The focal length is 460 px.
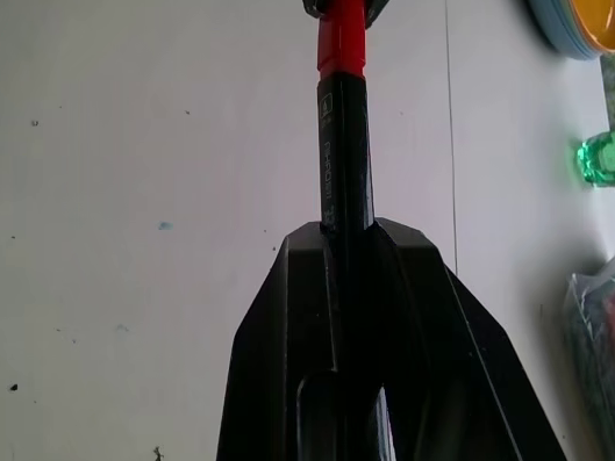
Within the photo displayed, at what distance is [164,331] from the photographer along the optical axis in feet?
0.537

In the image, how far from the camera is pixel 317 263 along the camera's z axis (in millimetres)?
73

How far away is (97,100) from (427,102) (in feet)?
0.722

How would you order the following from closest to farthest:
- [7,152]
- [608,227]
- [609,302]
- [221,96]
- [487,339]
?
[487,339], [7,152], [221,96], [609,302], [608,227]

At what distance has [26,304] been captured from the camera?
13.5cm

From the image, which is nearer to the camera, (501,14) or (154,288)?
(154,288)

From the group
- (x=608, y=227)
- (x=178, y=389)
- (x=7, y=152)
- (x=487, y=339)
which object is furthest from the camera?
(x=608, y=227)

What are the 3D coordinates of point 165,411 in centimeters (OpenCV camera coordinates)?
(-4.9, 6.3, 15.8)

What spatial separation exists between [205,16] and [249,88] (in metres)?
0.037

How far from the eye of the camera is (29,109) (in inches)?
5.68

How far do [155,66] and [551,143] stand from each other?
378 mm

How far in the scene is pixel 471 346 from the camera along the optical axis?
63 millimetres

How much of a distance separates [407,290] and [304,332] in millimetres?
17

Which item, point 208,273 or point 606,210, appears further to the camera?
point 606,210

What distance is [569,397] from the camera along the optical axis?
0.345 metres

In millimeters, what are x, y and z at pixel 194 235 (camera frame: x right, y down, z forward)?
(-45, 2, 179)

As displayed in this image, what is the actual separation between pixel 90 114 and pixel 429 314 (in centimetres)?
14.4

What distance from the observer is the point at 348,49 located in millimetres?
95

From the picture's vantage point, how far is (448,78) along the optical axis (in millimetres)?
330

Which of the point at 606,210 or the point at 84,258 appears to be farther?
the point at 606,210

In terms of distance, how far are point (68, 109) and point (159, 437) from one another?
0.387 feet

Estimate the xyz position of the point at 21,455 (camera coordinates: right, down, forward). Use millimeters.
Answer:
(-82, 65, 128)

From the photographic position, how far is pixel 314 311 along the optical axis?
0.064m
